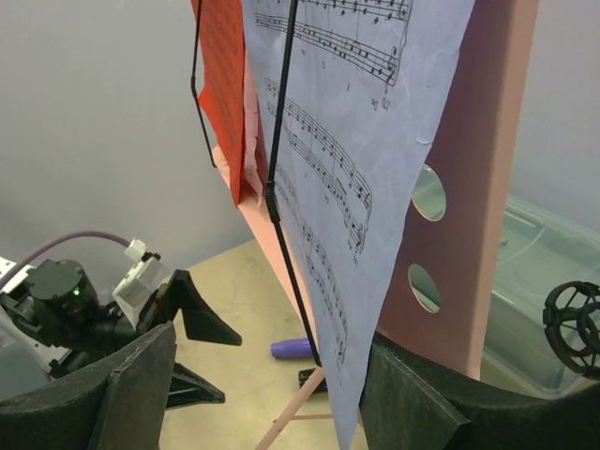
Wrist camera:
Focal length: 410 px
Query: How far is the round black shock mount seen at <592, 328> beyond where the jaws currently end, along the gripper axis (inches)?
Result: 6 in.
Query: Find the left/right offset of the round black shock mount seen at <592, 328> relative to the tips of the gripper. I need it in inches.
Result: 13 in to the right.
